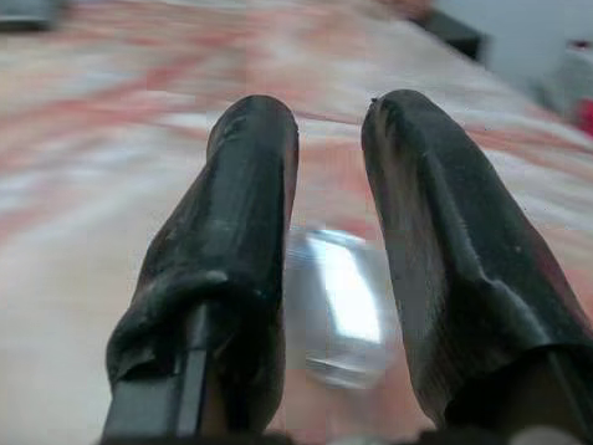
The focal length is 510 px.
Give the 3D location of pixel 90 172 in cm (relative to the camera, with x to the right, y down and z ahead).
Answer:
(-8.7, -2.1, 21.5)

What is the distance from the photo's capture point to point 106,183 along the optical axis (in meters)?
0.208

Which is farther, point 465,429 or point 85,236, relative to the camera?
point 85,236

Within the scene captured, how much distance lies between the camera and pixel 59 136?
24.1cm

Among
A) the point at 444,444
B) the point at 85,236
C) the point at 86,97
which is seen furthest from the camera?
the point at 86,97

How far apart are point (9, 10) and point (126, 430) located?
1.278 feet

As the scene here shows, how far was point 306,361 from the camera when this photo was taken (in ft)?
0.424

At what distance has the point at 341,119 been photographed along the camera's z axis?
0.256 meters

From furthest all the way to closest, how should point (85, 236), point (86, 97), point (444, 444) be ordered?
point (86, 97)
point (85, 236)
point (444, 444)

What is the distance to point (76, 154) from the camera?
227mm

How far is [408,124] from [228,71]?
0.253 meters

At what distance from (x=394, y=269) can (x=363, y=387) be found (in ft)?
0.145

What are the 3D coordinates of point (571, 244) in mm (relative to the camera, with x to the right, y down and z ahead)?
(105, 8, 180)

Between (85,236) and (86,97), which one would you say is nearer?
(85,236)

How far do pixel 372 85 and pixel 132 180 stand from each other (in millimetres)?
160

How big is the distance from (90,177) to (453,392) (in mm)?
184

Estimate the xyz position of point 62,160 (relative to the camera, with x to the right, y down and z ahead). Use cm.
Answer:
(-10.3, -2.7, 22.2)

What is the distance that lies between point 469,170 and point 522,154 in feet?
0.621

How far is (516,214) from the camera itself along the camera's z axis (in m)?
0.065

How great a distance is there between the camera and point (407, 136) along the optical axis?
77 mm

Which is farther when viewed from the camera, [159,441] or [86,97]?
[86,97]

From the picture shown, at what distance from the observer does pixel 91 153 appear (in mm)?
227

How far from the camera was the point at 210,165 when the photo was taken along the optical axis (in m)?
0.076
